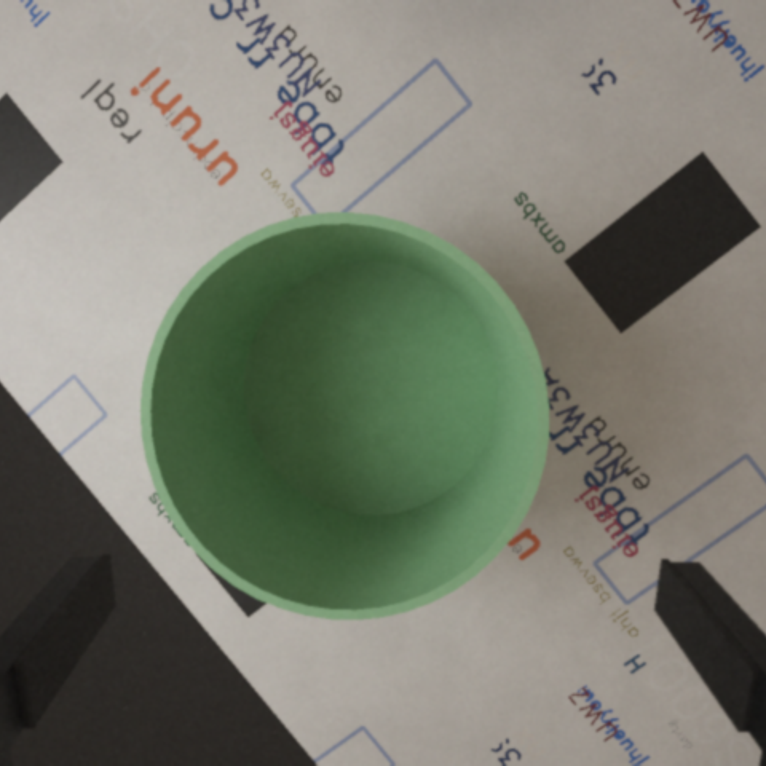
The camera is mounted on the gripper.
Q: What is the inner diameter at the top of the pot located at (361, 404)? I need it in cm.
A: 17 cm.
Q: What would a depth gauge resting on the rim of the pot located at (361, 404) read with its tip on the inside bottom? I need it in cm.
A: 12 cm.
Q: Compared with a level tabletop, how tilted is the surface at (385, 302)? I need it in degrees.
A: 0°.
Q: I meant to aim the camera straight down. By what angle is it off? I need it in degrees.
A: 8°.
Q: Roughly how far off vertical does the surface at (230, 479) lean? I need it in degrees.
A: 3°.
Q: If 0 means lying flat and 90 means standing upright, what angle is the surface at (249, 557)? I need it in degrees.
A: 88°.
